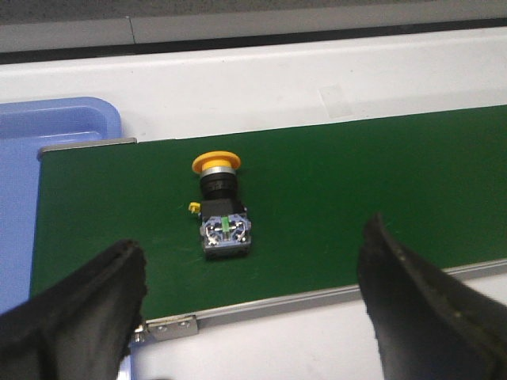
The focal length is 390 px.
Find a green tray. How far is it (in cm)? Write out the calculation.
Pixel: (430, 170)
Edge pixels: (262, 131), (279, 295)
Apparent size = √((279 − 262)² + (295 − 131)²) = 165 px
Real size ≈ 13.5 cm
Depth = focal length × real size / apparent size = 390 × 13.5 / 165 = 31.9 cm
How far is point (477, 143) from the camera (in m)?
0.349
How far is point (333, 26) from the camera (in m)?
0.471
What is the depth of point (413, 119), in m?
0.352
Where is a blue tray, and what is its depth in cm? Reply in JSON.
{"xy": [32, 126], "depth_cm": 37.6}
